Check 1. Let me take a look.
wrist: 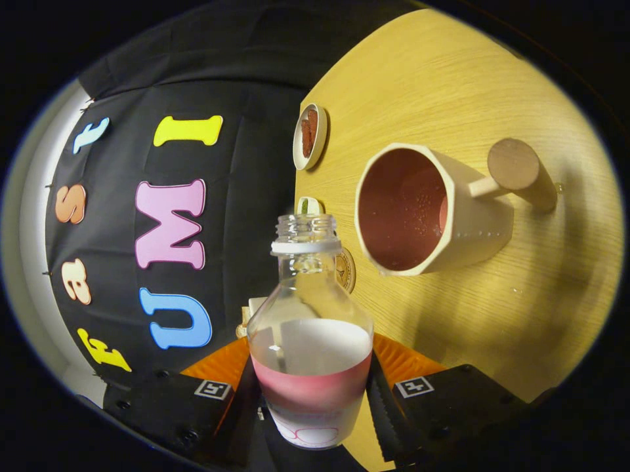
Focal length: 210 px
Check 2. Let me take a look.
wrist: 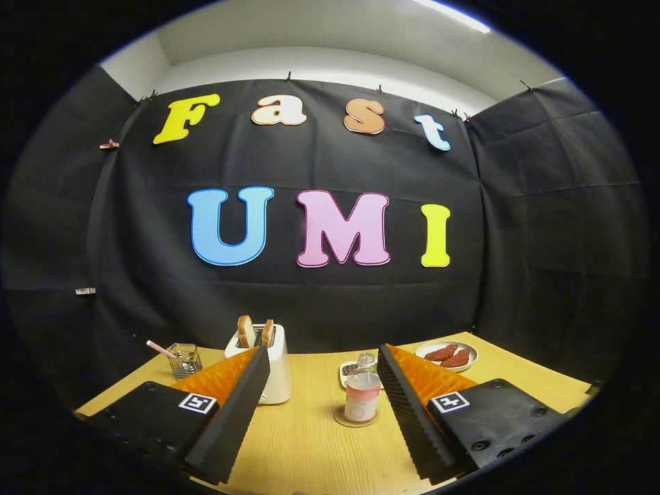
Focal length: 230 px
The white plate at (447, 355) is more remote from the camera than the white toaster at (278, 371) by 19cm.
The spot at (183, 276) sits 62cm from the camera.
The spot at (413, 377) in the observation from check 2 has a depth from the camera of 9cm.
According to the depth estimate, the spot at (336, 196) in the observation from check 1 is 45cm from the camera.
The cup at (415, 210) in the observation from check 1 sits 18cm from the camera.
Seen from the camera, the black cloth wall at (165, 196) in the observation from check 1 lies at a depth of 62cm.
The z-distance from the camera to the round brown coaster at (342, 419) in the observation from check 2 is 31cm.
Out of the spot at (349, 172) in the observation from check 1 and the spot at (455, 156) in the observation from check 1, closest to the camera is the spot at (455, 156) in the observation from check 1.
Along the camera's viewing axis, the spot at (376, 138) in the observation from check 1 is 33cm out.
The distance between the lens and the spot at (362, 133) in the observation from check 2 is 82cm.
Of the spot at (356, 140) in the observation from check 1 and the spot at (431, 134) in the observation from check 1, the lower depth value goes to the spot at (431, 134) in the observation from check 1.
